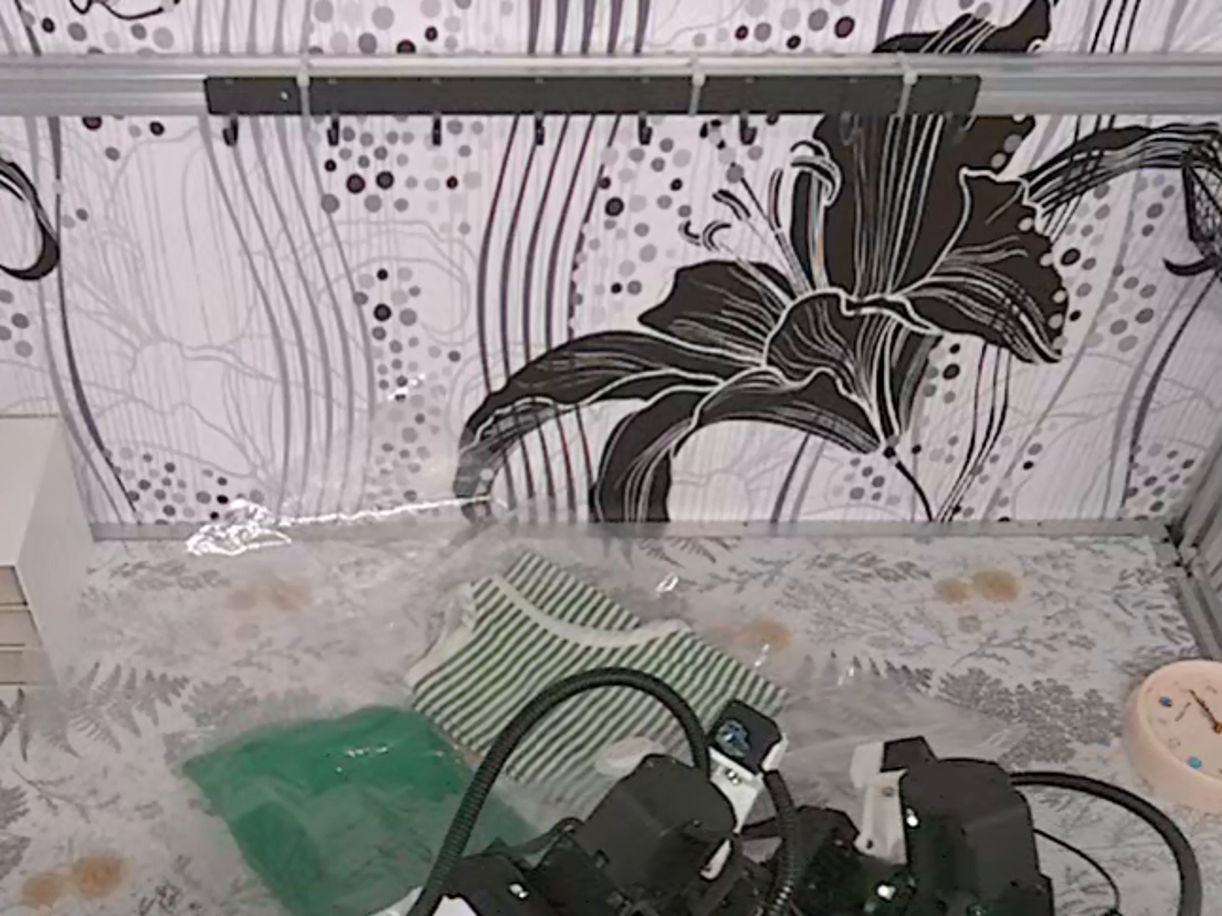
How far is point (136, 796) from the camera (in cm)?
105.8
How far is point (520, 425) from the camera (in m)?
1.191
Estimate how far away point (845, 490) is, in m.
1.250
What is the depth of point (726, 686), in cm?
110.3
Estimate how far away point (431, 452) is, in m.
1.212
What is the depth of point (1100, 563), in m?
1.214
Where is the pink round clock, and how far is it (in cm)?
(1207, 737), 105.8 cm
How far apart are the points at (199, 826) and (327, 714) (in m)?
0.137
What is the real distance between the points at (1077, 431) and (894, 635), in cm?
25.3
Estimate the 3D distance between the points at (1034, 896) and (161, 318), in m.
0.771
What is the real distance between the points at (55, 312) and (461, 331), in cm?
32.4
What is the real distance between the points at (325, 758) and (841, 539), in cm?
51.7
